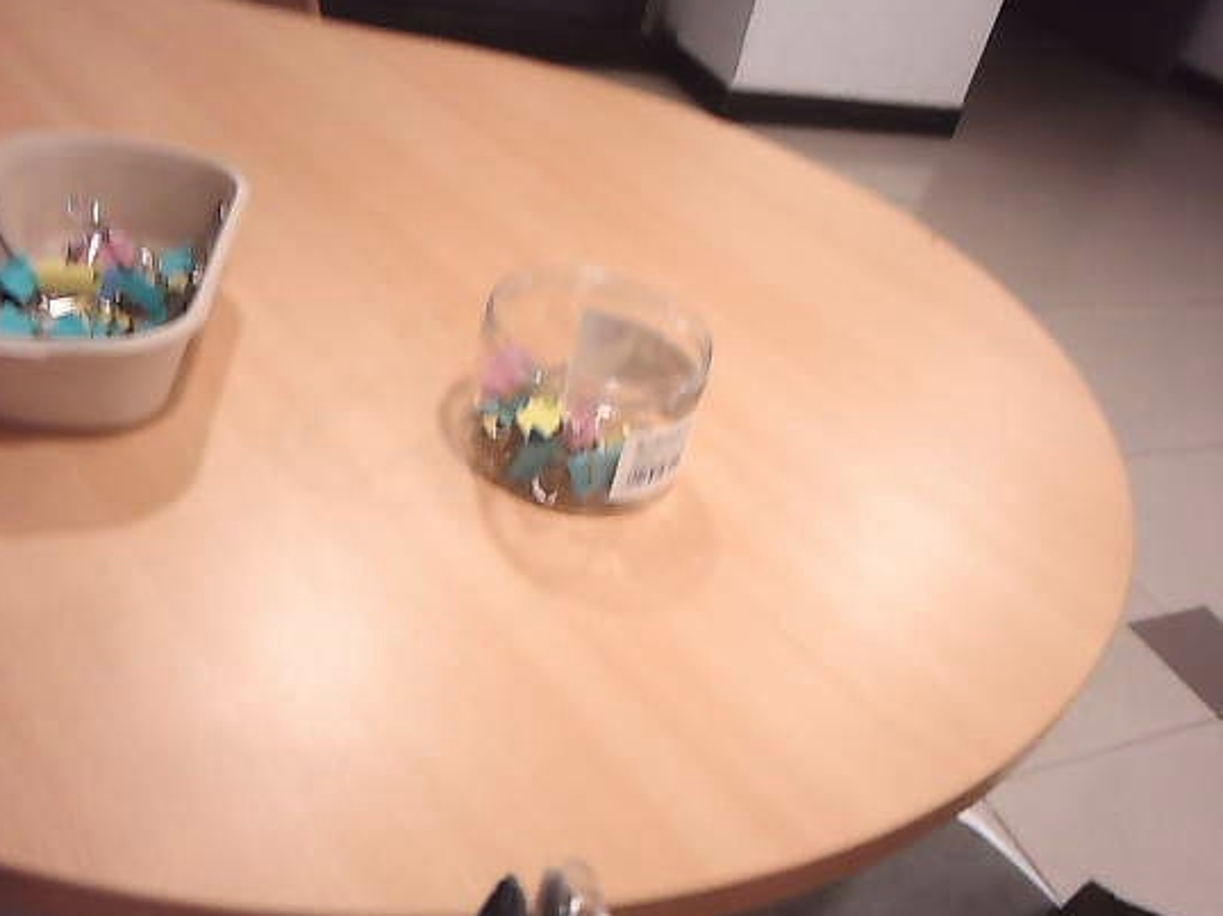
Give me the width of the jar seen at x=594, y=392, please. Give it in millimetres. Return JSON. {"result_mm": 92}
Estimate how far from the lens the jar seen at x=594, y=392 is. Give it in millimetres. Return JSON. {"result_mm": 418}
